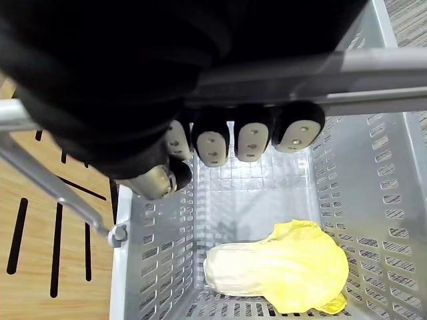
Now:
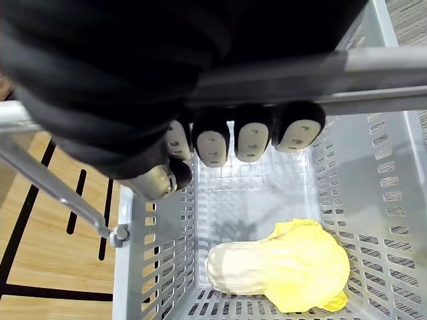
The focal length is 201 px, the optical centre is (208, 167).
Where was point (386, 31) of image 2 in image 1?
moved
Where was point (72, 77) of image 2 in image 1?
on the gripper
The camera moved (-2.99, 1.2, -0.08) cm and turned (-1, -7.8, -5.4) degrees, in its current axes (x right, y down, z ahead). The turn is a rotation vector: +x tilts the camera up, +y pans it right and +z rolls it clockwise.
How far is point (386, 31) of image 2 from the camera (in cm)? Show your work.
Match in image 1: it moved, so can't triangulate
Estimated depth: about 16.4 cm
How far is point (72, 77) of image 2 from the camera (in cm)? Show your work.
Match in image 1: it moves with the camera, so can't triangulate
Estimated depth: about 4.2 cm
